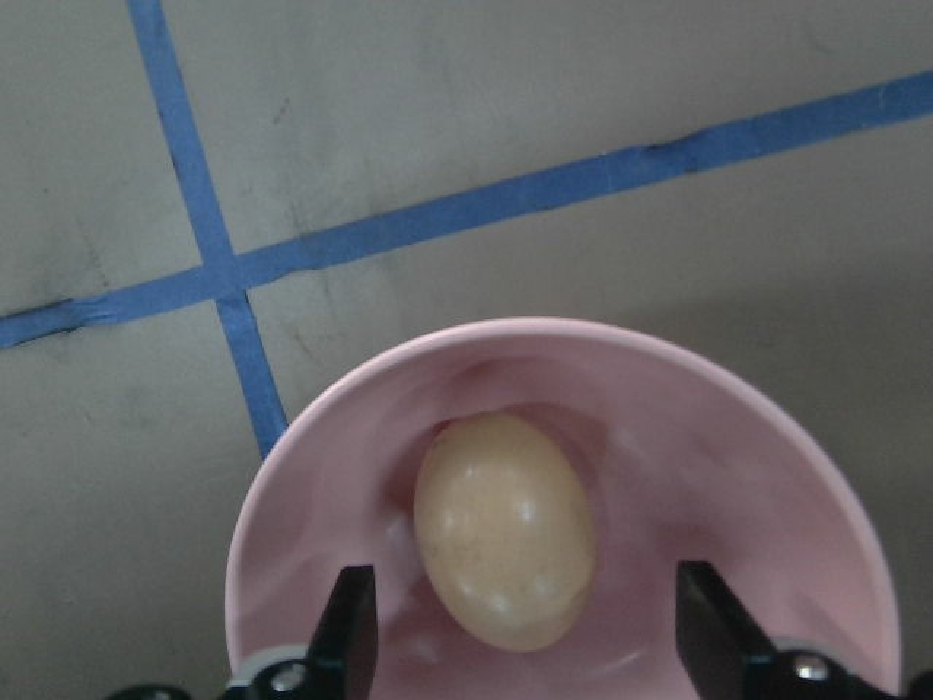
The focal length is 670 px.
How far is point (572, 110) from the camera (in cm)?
17.3
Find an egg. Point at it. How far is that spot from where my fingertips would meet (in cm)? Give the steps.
Where the fingertips would meet: pixel (522, 594), depth ≈ 16.0 cm
Egg: pixel (503, 518), depth ≈ 15.6 cm
Forward = object depth - fingertip depth = 15.6 - 16.0 = -0.4 cm
Right of the fingertips ≈ -0.5 cm
Down from the fingertips ≈ -1.9 cm
Straight-line distance = sqrt(forward^2 + right^2 + down^2) = sqrt((-0.4)^2 + (-0.5)^2 + (-1.9)^2) = 2.0 cm
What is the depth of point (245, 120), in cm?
18.7
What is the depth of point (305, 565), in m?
0.164
